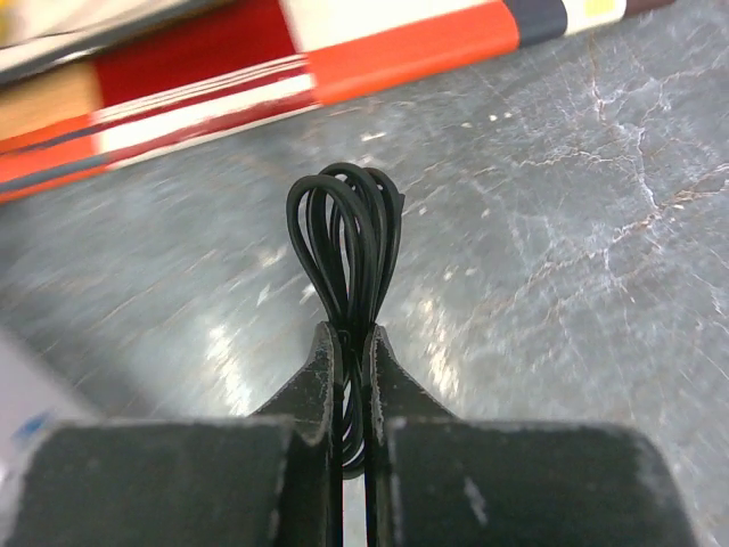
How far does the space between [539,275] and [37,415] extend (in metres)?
0.234

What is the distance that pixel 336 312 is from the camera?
139mm

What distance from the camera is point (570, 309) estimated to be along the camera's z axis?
0.710 ft

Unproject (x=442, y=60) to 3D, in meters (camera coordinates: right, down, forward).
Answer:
(0.036, -0.094, 0.196)

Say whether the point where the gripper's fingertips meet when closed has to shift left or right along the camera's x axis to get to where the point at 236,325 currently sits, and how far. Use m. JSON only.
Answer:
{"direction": "left", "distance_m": 0.057}

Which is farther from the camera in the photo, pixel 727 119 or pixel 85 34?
pixel 727 119

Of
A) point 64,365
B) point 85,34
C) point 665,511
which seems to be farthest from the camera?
point 64,365

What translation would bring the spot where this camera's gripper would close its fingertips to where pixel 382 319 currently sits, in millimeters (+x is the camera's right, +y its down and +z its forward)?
(11, 1, 62)

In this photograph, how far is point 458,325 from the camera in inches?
8.41

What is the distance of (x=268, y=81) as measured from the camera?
0.190 metres

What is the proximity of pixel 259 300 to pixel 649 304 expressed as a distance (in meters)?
0.191

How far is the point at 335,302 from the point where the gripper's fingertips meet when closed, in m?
0.017

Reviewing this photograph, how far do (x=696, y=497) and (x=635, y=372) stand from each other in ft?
0.240

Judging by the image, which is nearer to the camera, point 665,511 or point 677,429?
point 665,511

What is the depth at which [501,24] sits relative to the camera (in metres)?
0.194

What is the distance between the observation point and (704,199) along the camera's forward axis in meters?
0.218

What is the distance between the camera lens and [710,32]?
21.5cm

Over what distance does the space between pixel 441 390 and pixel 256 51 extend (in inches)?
6.98

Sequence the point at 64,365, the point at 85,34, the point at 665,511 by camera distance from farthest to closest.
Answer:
1. the point at 64,365
2. the point at 85,34
3. the point at 665,511

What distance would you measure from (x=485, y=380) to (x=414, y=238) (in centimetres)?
7.7

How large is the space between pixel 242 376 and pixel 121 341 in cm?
5.8

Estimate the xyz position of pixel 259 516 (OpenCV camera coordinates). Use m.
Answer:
(-0.007, 0.016, 0.030)

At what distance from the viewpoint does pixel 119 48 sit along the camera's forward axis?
196 mm

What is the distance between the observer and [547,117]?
212 mm

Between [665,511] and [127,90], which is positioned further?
[127,90]

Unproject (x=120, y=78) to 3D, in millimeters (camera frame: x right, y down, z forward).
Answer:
(-107, -87, 194)

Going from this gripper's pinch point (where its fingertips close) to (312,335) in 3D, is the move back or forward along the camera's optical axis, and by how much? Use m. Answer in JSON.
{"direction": "forward", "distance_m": 0.061}
